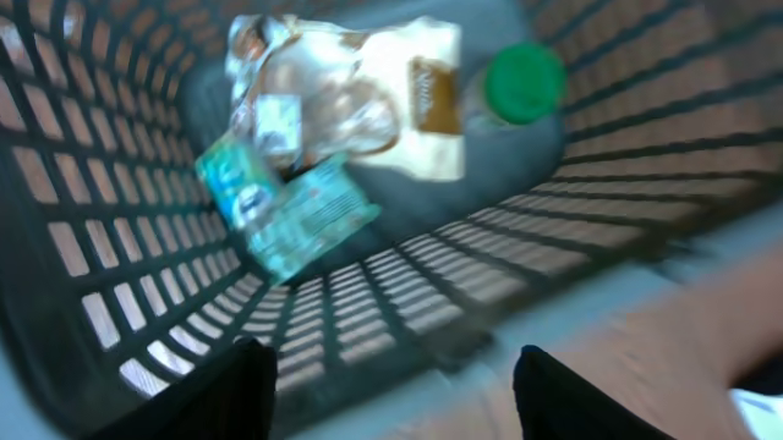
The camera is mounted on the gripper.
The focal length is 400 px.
Would a person facing the camera see the teal packet at (289,209) to the left of the green-capped bottle at (524,80)?
Answer:
No
Is the green-capped bottle at (524,80) farther from the left or right edge of the photo?
Answer:
Left
From the camera's view, which side of the teal packet at (289,209), left or right, is nearer to the gripper?
Answer:
Right
